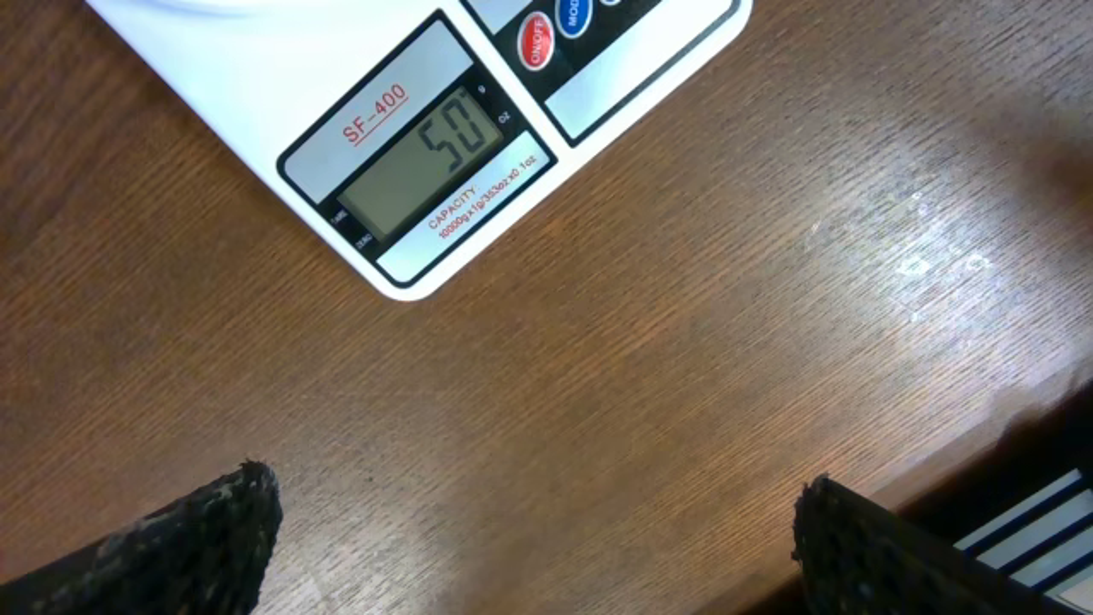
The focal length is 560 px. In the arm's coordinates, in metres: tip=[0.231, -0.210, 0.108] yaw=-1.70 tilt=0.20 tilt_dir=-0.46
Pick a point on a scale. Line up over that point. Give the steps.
Scale: pixel (412, 111)
Where the gripper would land: (525, 314)
Offset right in the picture ≈ -0.034 m
Offset up in the picture ≈ 0.070 m
Picture right, in the arm's axes = (cos(yaw), sin(yaw)) = (cos(-1.70), sin(-1.70)) = (-0.129, -0.992)
Picture up, in the arm's axes = (-sin(yaw), cos(yaw)) = (0.992, -0.129)
Move = offset right × picture right + offset up × picture up = -0.034 × (-0.129, -0.992) + 0.070 × (0.992, -0.129) = (0.074, 0.025) m
New position = tip + move = (0.231, -0.210) + (0.074, 0.025) = (0.305, -0.185) m
Length of the move = √(0.074² + 0.025²) = 0.078 m
Lined up before the move (within 0.02 m)? 0.078 ≥ 0.02, so no
